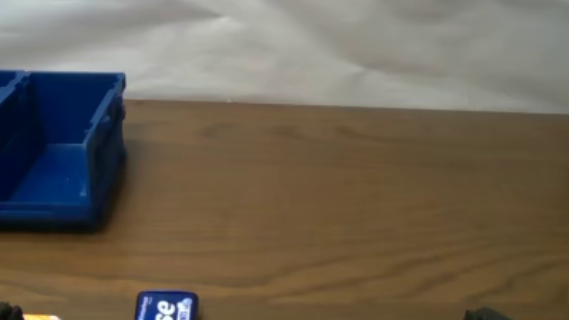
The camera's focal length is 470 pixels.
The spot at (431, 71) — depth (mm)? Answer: about 622 mm
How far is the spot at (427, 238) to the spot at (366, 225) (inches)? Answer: about 2.0 in
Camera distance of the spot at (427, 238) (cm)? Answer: about 40.5 cm
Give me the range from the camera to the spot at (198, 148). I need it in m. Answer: about 0.502 m
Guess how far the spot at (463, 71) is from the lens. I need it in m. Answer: about 0.627 m
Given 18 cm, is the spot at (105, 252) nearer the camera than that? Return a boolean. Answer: false
